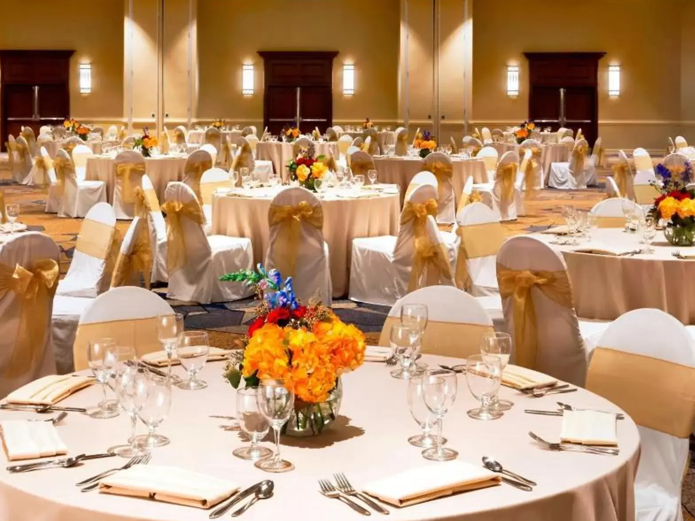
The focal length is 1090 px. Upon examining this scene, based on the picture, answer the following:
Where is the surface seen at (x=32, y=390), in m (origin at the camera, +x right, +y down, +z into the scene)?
(-0.84, 0.34, 2.85)

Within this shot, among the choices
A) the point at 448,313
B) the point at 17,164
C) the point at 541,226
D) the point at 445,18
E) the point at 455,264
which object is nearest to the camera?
the point at 448,313

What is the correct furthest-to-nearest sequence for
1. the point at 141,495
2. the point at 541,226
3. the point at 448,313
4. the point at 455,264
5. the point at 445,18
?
the point at 445,18, the point at 541,226, the point at 455,264, the point at 448,313, the point at 141,495

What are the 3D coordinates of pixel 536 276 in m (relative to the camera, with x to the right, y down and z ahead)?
(0.80, 0.07, 4.64)

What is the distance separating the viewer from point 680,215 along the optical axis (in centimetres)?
541

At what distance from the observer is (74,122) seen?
18247mm

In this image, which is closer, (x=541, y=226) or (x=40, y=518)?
(x=40, y=518)

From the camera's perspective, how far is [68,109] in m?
23.4

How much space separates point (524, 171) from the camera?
1429 centimetres

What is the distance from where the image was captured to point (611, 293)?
17.4ft

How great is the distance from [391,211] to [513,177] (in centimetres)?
448

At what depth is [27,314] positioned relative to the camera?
477 cm

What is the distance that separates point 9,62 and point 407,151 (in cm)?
1166

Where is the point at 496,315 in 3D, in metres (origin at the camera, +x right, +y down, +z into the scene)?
(0.76, 0.28, 5.62)

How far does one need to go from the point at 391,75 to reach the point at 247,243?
51.8 feet

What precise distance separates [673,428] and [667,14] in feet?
73.9

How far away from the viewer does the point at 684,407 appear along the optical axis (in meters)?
3.02

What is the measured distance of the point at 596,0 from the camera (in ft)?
77.9

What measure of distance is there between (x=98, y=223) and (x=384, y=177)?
801cm

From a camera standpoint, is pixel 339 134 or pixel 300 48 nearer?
pixel 339 134

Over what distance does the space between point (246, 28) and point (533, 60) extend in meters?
6.22

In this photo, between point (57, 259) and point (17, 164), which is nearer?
point (57, 259)

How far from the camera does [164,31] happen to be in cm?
2169
